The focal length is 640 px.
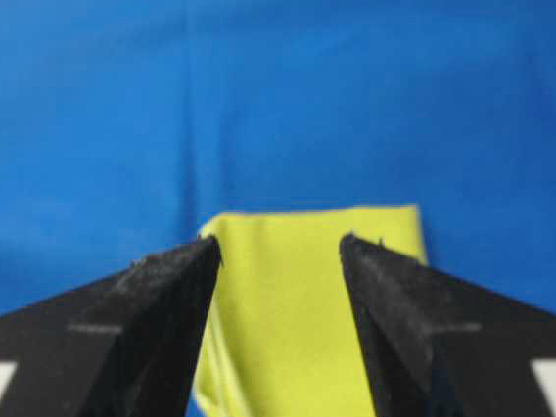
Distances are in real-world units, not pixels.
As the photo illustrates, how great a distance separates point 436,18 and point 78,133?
302 mm

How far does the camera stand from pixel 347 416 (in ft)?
1.157

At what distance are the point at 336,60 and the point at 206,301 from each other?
0.398 meters

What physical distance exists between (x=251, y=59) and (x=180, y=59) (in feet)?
0.185

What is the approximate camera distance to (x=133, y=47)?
0.521m

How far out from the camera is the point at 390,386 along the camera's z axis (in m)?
0.120

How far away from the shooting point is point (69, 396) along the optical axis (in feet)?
0.252

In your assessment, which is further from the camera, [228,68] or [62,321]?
[228,68]

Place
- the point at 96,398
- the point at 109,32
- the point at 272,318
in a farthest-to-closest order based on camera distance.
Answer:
the point at 109,32, the point at 272,318, the point at 96,398

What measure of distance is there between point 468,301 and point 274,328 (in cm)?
28.7

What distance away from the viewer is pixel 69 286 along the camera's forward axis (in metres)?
0.411

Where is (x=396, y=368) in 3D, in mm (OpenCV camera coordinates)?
(23, 31, 122)

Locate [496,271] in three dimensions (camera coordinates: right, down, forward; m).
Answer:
(0.141, 0.041, 0.408)

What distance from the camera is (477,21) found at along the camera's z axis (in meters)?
0.527

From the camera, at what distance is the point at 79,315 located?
0.091 metres

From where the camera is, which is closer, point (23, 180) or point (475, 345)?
point (475, 345)

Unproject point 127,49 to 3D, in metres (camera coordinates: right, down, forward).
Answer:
(-0.122, -0.129, 0.521)

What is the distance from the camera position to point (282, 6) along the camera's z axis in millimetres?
542

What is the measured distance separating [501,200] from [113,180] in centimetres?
27.2

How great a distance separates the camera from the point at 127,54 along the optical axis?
0.518 m

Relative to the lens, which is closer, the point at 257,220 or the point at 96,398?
the point at 96,398

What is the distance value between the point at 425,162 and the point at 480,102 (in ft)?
0.241

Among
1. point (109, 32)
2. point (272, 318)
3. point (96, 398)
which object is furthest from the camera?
point (109, 32)
